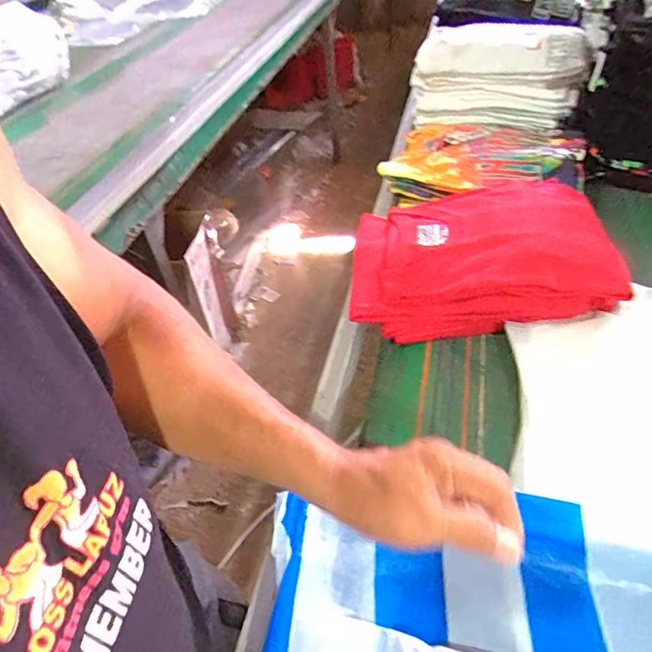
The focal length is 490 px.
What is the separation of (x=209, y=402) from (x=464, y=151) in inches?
25.28

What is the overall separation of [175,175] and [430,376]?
87.9cm

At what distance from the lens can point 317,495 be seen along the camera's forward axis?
0.343 metres

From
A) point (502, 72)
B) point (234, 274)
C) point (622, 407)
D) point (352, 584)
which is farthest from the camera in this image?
point (234, 274)

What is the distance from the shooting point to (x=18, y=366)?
18.5 cm

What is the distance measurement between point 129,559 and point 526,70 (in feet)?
3.181

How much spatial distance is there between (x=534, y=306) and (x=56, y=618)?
1.722 feet

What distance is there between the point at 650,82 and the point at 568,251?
0.403 metres

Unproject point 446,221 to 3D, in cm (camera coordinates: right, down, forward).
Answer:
(16.5, -14.2, 66.2)

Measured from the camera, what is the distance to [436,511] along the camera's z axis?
0.307 metres

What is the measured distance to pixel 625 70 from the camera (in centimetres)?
72.9

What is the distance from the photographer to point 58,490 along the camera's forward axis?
7.46 inches

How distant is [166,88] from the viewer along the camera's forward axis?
1.292 metres

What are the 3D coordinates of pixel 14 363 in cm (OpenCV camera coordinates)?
(-11.7, 1.4, 18.3)

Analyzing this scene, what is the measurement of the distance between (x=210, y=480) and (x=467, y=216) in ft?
3.627

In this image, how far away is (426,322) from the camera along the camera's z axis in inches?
23.01

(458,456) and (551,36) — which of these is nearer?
(458,456)

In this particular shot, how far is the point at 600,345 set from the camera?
21.84 inches

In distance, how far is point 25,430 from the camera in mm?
183

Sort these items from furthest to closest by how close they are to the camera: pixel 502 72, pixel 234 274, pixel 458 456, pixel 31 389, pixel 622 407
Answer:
pixel 234 274
pixel 502 72
pixel 622 407
pixel 458 456
pixel 31 389

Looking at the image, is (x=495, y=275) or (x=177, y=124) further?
(x=177, y=124)

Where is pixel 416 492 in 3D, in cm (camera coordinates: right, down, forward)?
(5.8, 10.7, 31.3)
